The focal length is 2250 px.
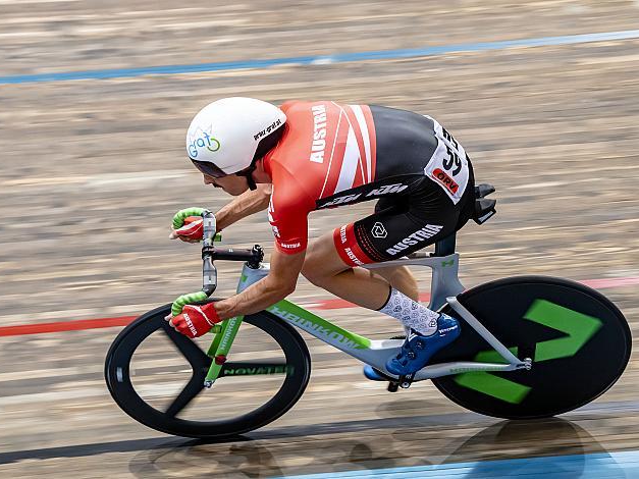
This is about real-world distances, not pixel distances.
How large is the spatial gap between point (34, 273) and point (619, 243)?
8.90 feet

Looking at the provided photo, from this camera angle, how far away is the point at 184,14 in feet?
50.1

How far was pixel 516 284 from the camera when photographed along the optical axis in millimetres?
7706

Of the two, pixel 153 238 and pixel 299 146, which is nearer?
pixel 299 146

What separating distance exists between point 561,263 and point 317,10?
5439 millimetres

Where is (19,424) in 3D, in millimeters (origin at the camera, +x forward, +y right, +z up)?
(8494, -1132, -699)

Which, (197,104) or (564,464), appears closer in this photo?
(564,464)

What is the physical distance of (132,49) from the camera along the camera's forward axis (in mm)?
14440

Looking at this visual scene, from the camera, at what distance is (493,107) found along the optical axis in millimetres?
12779

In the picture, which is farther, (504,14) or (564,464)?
(504,14)

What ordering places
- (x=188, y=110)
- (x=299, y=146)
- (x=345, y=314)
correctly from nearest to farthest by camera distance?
(x=299, y=146), (x=345, y=314), (x=188, y=110)

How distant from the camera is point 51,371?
9033 mm

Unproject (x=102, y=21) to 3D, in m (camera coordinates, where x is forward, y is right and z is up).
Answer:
(15.13, -1.46, 1.46)

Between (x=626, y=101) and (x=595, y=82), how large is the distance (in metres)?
0.45

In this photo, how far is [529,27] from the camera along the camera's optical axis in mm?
14607

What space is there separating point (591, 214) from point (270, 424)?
2.96 metres

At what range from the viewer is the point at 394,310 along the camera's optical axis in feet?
25.1

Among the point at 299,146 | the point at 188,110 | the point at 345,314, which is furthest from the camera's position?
the point at 188,110

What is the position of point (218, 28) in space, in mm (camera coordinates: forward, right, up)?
(14884, -668, 1400)

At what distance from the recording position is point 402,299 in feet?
25.0

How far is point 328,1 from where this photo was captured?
15539 mm

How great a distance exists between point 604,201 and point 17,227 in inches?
114

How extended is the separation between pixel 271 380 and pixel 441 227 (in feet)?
4.07
